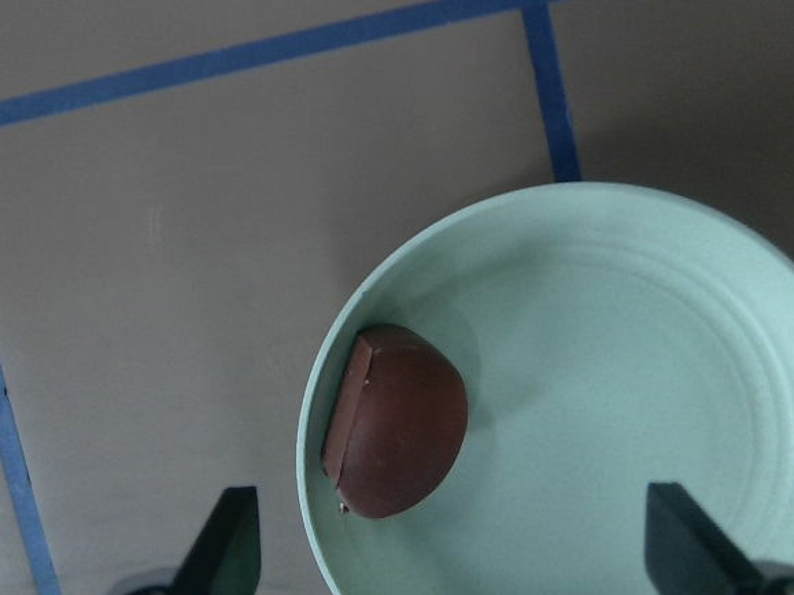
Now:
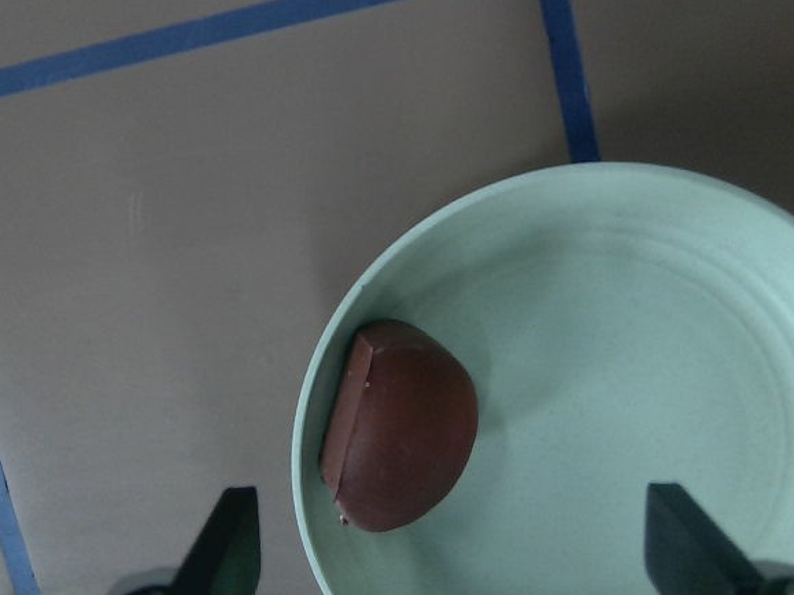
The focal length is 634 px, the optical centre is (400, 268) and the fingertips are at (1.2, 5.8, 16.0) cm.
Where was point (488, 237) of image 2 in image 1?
[478, 249]
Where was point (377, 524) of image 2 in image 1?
[375, 511]
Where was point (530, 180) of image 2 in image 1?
[515, 197]
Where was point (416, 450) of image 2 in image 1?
[410, 443]
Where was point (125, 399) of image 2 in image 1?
[142, 397]
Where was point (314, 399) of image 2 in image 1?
[318, 396]
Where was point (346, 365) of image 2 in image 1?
[347, 365]
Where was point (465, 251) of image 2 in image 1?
[457, 262]
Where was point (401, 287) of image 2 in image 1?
[398, 294]
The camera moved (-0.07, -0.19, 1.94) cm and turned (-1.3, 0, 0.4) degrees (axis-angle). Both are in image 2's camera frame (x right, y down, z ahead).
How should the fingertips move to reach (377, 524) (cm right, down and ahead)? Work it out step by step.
In image 1: (375, 511)
Lens distortion: small
With the camera's turn undone = (375, 511) rotated by (1.3, 0, -0.4) degrees = (377, 495)
Parallax in y = 495 − 524 = -29 px
Pixels from centre = 495 − 268 = 227 px
Depth = (focal length × move down − pixels from centre × move ahead) / parallax = (634 × (-0.19) − 227 × 1.94) / (-29) = (-120.46 − 440.38) / (-29) = -560.84 / (-29) = 19.3 cm
Right of the camera = (x − centre x) × depth / focal length = (377 − 400) × 19.3 / 634 = -0.7 cm
Down from the camera = (y − centre y) × depth / focal length = (524 − 268) × 19.3 / 634 = 7.8 cm
From the fingertips = (right, down, depth) − fingertips = (-0.7, 7.8, 19.3) − (1.2, 5.8, 16.0) = (-1.9, 2.0, 3.3) cm
If I closed now, would that point be between the fingertips? no
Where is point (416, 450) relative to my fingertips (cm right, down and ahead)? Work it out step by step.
In image 1: (410, 443)
Lens distortion: small
With the camera's turn undone = (410, 443) rotated by (1.3, 0, -0.4) degrees = (411, 428)
Parallax in y = 428 − 450 = -22 px
Pixels from centre = 428 − 268 = 160 px
Depth = (focal length × move down − pixels from centre × move ahead) / parallax = (634 × (-0.19) − 160 × 1.94) / (-22) = (-120.46 − 310.4) / (-22) = -430.86 / (-22) = 19.6 cm
Right of the camera = (x − centre x) × depth / focal length = (416 − 400) × 19.6 / 634 = 0.5 cm
Down from the camera = (y − centre y) × depth / focal length = (450 − 268) × 19.6 / 634 = 5.6 cm
From the fingertips = (right, down, depth) − fingertips = (0.5, 5.6, 19.6) − (1.2, 5.8, 16.0) = (-0.7, -0.2, 3.6) cm
If I closed now, would that point be between the fingertips? no
